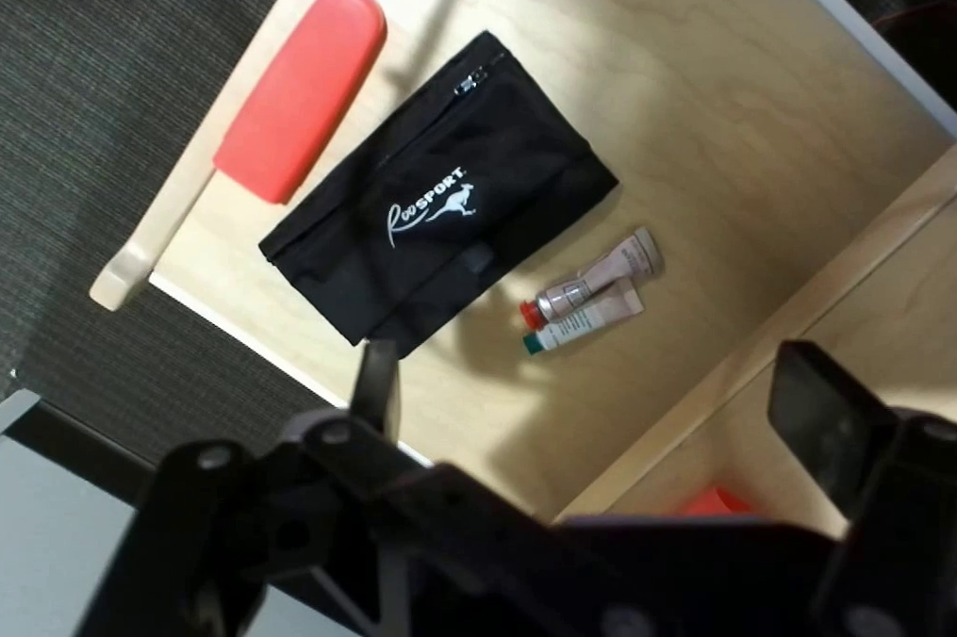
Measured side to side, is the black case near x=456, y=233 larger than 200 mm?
No.
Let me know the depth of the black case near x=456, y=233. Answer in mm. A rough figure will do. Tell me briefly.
371 mm from the camera.
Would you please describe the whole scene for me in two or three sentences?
A black zippered pouch and two small squeeze tubes, one with a red cap and one with a green cap, lie on a light wooden surface. A red spatula rests at the edge, with its pale handle sticking out over a dark textured floor or fabric. The dark fingers of a gripper fill the bottom of the view, and part of something red shows behind a wooden divider.
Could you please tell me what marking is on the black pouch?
White "RooSport" lettering and a kangaroo.
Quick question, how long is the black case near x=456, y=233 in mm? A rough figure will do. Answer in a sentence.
It measures roughly 167 mm.
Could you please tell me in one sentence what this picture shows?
A gripper's camera looks down on a light wooden surface holding a black zippered pouch, two small tubes and a red spatula with a pale handle.
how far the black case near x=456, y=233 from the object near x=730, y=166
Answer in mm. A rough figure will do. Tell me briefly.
Around 145 mm.
